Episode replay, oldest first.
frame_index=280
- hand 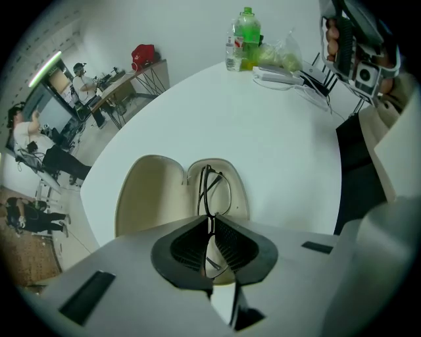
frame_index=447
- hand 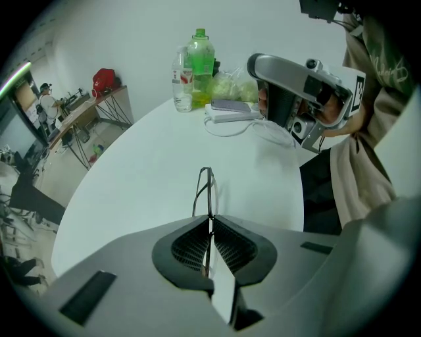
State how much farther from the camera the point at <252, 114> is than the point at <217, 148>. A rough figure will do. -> About 8 cm.
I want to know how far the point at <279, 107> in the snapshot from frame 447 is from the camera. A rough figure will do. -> About 11 cm.
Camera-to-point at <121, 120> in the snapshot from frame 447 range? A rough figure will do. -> About 125 cm.
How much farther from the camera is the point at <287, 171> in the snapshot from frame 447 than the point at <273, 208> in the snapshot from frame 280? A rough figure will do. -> 12 cm.
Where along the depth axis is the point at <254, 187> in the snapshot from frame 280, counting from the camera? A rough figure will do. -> About 15 cm.
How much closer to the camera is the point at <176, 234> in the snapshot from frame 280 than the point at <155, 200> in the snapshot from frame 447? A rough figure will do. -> 12 cm.
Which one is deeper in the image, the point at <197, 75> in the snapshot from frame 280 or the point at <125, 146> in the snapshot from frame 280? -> The point at <197, 75> in the snapshot from frame 280.
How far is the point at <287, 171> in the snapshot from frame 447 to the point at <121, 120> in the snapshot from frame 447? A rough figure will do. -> About 211 cm.
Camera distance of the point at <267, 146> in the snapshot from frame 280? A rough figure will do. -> About 17 cm.
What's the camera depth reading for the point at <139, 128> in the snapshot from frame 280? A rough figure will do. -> About 23 cm.
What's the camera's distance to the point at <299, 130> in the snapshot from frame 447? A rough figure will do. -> About 12 cm.
